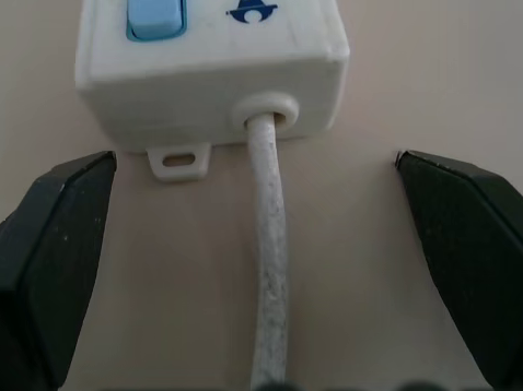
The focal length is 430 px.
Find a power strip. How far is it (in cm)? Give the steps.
Pixel: (211, 30)
Endpoints: (81, 26), (343, 26)
Size in pixels = 343 - 81 = 262 px
True size ~ 5.3 cm
Distance = focal length * true size / size in pixels = 430 * 5.3 / 262 = 8.7 cm
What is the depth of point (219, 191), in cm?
10.4
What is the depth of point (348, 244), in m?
0.094
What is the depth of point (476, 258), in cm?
7.1
